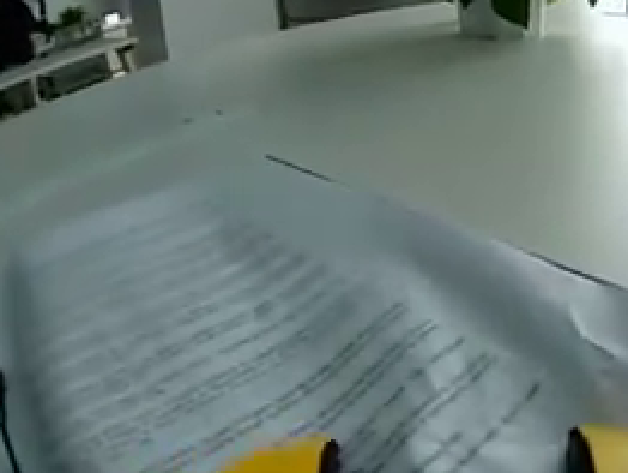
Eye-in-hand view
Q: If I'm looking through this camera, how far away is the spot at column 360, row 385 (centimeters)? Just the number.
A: 14.5
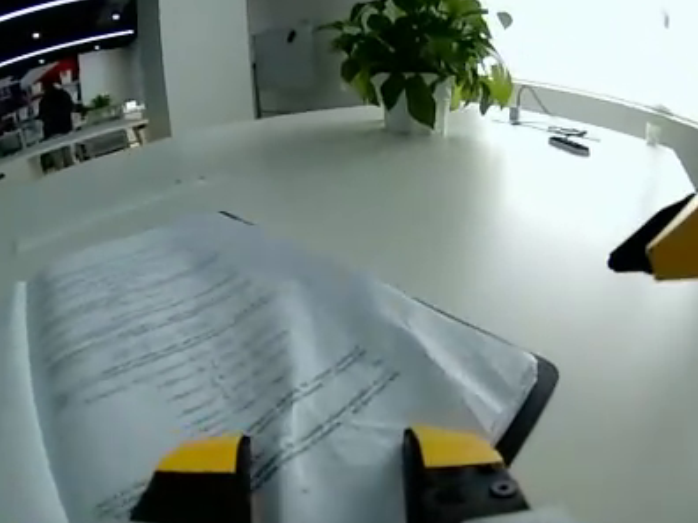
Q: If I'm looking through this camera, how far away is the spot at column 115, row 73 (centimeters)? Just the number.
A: 491.8
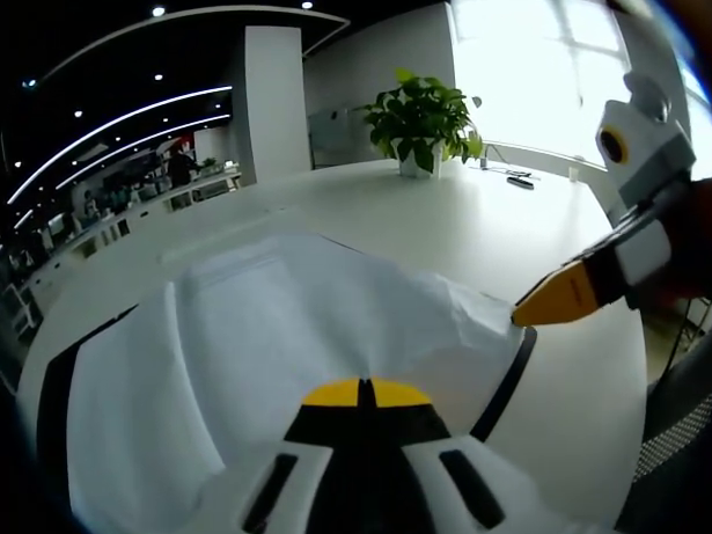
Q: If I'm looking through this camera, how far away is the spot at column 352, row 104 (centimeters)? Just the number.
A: 271.9
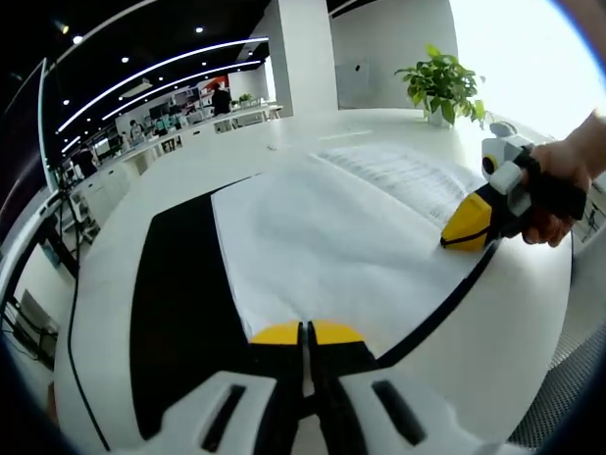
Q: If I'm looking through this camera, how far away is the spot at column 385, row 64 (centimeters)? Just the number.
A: 209.8
